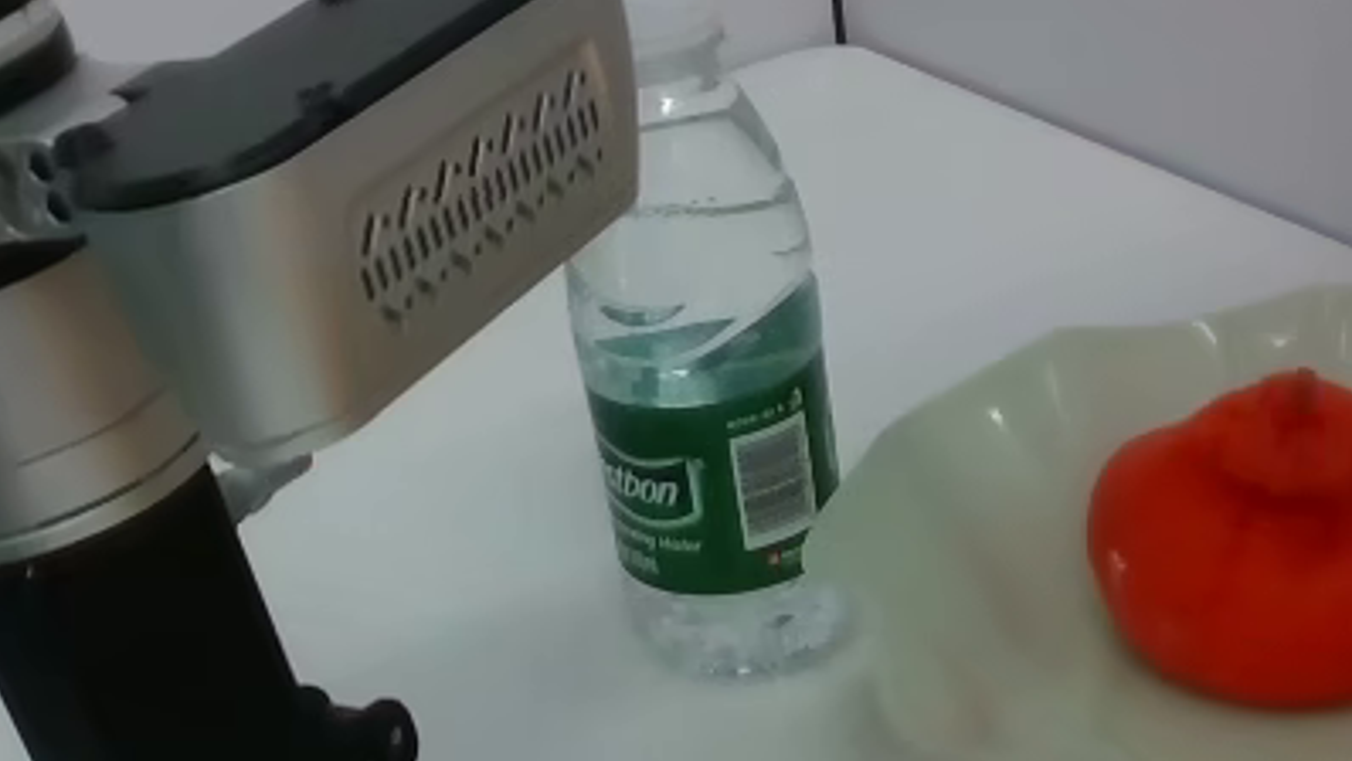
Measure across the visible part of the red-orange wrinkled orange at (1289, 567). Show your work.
Actual span ≈ 7.5 cm
Edge pixels: (1289, 372), (1289, 708)
Span in pixels = 708 - 372 = 336 px
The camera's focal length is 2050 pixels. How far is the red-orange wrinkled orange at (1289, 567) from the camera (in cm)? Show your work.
Distance = focal length · actual span / span in pixels = 2050 · 7.5 / 336 = 45.8 cm
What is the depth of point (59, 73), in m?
0.304
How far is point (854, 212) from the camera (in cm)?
78.1
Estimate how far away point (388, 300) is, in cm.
28.5
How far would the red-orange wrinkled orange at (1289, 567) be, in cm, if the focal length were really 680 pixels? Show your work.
Distance = focal length · actual span / span in pixels = 680 · 7.5 / 336 = 15.2 cm
